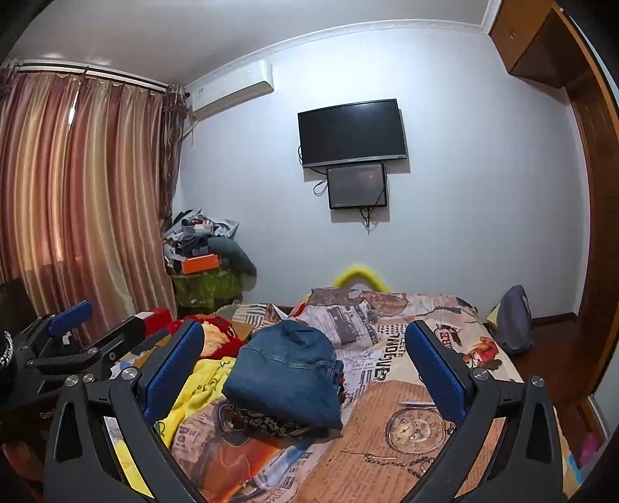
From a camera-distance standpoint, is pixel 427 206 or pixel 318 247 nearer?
pixel 427 206

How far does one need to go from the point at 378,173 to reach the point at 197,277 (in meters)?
1.44

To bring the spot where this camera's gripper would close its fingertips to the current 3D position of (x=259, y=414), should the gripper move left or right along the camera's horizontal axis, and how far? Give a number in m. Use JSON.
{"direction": "left", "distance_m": 0.088}

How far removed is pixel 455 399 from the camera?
65 millimetres

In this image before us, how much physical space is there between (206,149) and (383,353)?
7.068 feet

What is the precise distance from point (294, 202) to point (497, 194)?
1.51 metres

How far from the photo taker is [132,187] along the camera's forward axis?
4.984 ft

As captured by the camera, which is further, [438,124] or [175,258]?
[175,258]

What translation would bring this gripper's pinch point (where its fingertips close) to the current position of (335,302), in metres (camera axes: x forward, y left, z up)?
(0.766, -0.128, -0.141)

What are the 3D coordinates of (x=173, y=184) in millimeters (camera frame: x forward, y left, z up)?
(2001, 1244, 699)

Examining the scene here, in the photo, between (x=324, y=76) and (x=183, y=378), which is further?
(x=324, y=76)

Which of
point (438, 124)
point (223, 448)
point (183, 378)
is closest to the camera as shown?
point (183, 378)

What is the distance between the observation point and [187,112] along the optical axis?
1.91 m

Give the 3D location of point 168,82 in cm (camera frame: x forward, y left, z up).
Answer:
(163.7, 134.7, 175.7)

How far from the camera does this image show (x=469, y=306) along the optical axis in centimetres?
81.8

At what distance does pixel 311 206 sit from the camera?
1702mm

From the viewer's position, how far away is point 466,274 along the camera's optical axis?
54.37 inches

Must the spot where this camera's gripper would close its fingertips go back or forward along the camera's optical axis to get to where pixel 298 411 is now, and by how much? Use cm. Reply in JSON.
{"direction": "forward", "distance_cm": 23.0}

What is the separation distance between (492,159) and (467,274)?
839mm

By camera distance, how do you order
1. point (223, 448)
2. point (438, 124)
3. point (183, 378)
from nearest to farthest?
point (183, 378)
point (223, 448)
point (438, 124)

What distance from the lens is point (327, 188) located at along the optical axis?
1557 millimetres

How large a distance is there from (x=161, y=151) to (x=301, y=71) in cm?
143.7

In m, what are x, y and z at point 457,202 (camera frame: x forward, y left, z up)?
(1.323, -1.039, 0.358)

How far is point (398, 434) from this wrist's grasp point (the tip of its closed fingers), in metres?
0.40

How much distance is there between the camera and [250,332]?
1016 mm

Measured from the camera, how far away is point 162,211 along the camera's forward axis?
190.7 cm

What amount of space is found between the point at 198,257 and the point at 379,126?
1530 millimetres
